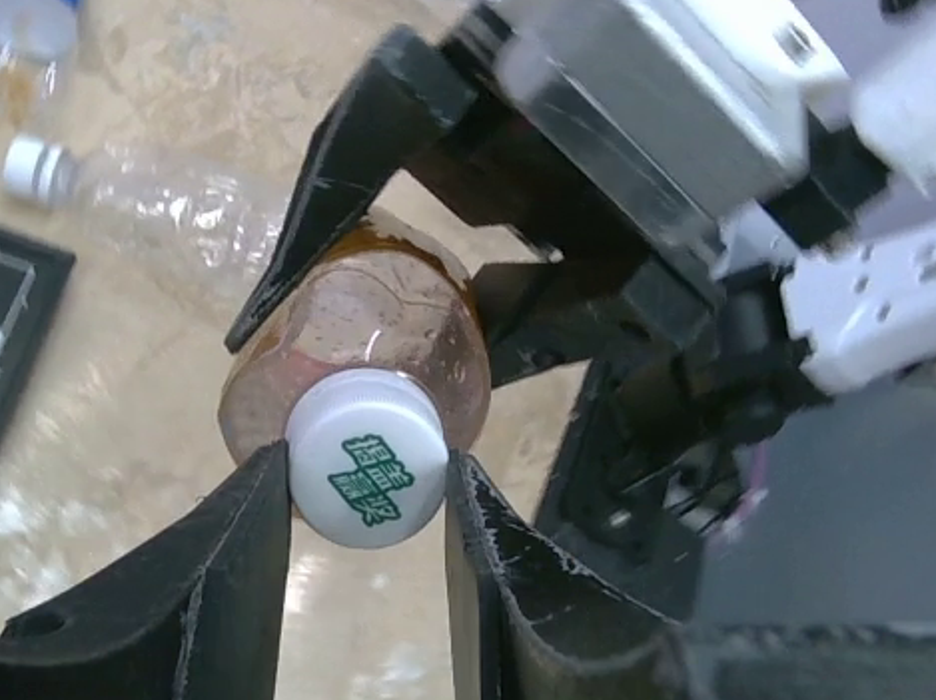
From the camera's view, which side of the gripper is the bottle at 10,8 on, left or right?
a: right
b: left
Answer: b
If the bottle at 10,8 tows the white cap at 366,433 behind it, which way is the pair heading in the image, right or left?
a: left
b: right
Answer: a
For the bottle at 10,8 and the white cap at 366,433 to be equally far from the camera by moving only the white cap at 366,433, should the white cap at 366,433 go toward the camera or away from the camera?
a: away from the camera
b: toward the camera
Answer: a
